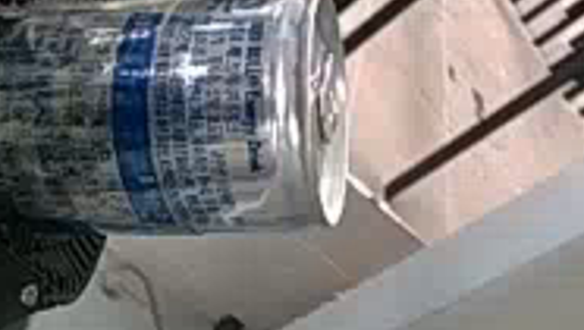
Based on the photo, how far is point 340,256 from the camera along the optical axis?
1.33 meters

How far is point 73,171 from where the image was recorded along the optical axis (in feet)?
0.47

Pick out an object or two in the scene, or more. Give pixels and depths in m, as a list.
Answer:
- silver can [205, 114]: 0.134 m

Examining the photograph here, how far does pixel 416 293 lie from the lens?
0.945ft

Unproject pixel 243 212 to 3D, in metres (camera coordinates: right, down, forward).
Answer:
(-0.010, 0.010, 0.145)

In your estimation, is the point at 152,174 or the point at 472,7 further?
the point at 472,7

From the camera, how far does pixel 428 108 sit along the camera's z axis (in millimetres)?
1696

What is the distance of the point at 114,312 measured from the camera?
1.41 meters

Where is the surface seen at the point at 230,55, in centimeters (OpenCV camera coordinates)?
(-1.2, -2.2, 13.7)

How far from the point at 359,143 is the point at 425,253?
103.2cm

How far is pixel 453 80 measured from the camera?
196.7 centimetres

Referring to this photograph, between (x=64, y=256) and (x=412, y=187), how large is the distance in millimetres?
1234

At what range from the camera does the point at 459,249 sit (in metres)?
0.28

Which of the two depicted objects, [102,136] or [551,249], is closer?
[102,136]

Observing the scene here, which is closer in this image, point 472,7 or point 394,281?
point 394,281

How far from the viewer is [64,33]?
0.478ft

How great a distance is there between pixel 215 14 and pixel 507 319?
0.18 meters

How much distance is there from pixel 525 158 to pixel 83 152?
1995 millimetres
